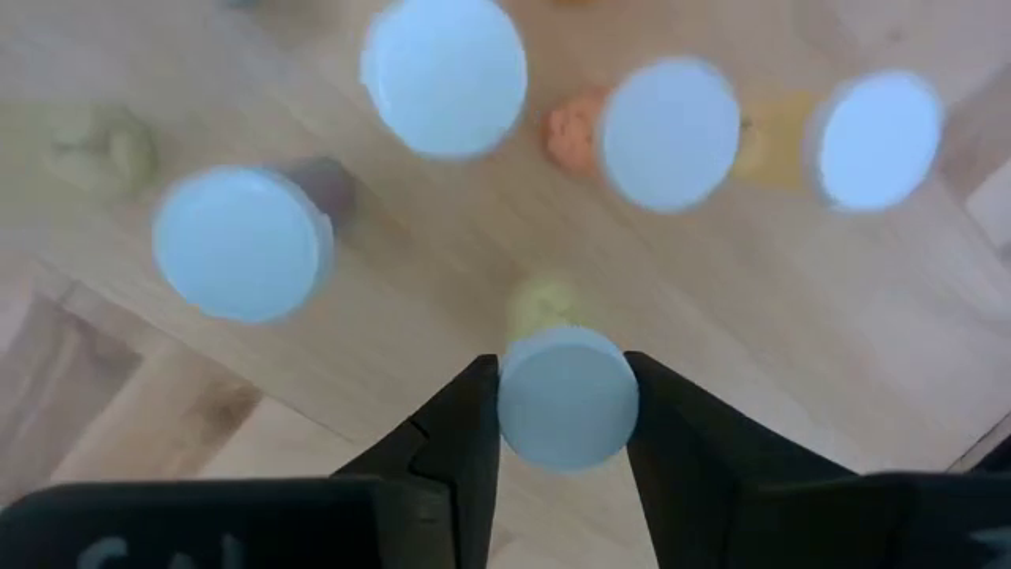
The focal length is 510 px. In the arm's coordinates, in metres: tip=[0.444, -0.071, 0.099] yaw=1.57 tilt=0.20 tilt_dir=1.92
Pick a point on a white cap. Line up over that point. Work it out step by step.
White cap: at (564, 394)
Where the gripper would land: (557, 379)
Offset right in the picture ~ -0.004 m
Offset up in the picture ~ 0.006 m, after correcting for the viewing angle (in raw pixels, the point is below the landing spot)
Picture right, in the arm's axes = (cos(yaw), sin(yaw)) = (cos(1.57), sin(1.57)) = (0.001, 1.000)
Picture up, in the arm's axes = (-sin(yaw), cos(yaw)) = (-1.000, 0.001)
Move = offset right * picture right + offset up * picture up = -0.004 * (0.001, 1.000) + 0.006 * (-1.000, 0.001) = (-0.006, -0.004) m
Target = tip + move = (0.444, -0.071) + (-0.006, -0.004) = (0.438, -0.075) m
Distance to move = sqrt((-0.006)**2 + (-0.004)**2) = 0.007 m
Lined up already (within 0.02 m)? 0.007 < 0.02, so yes
